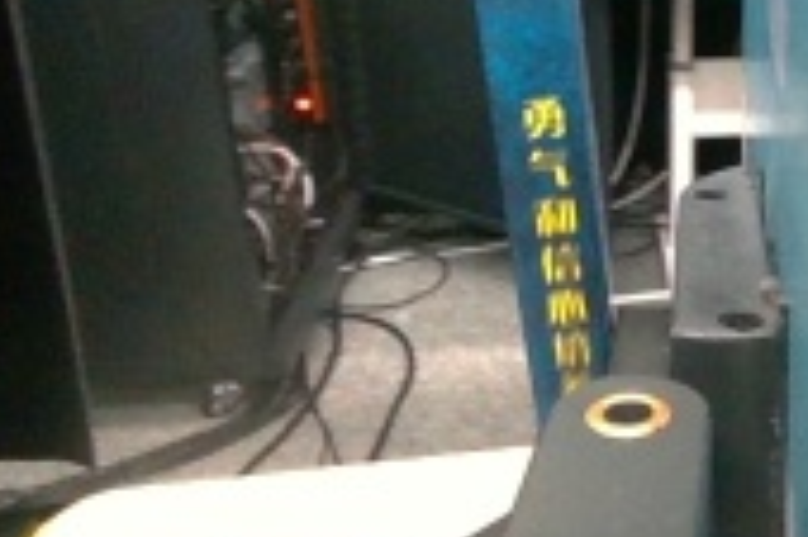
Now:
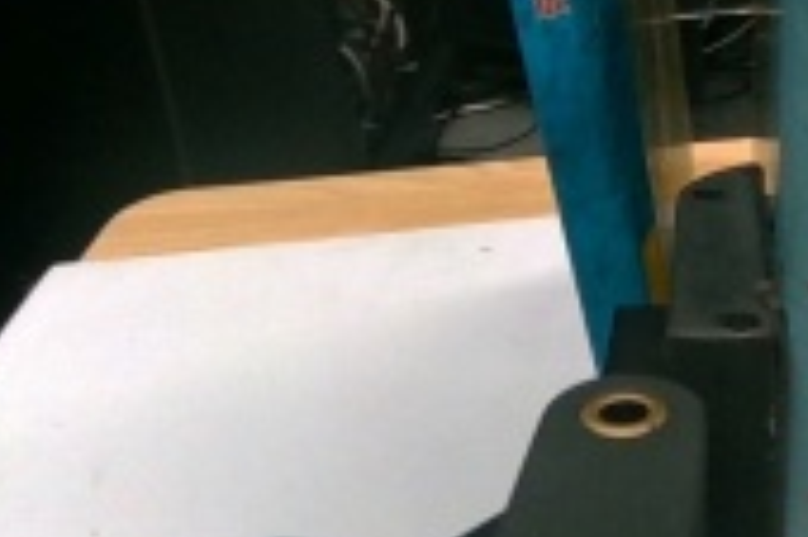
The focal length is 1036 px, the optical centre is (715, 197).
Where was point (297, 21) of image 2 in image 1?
[204, 191]
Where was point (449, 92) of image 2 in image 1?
[354, 243]
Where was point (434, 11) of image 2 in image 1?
[342, 164]
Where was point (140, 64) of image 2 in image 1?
[38, 243]
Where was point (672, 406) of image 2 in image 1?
on the gripper
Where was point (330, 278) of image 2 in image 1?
out of view
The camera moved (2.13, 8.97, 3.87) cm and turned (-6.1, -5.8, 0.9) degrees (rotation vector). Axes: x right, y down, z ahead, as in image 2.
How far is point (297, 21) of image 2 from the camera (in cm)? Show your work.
Same point in image 1: (204, 191)
Lens distortion: small
Without the rotation = (204, 191) rotated by (6.1, 5.8, -0.9) degrees = (325, 90)
Parallax in y = 90 − 21 = 69 px
Pixels from centre = 90 − 197 = -107 px
Depth = (focal length × move down − pixels from centre × move ahead) / parallax = (1036 × 8.97 − (-107) × 3.87) / 69 = (9292.92 − (-414.09)) / 69 = 9707.01 / 69 = 140.7 cm
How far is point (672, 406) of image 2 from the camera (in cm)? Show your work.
Same point in image 1: it moves with the camera, so can't triangulate
Estimated depth ≈ 7.2 cm
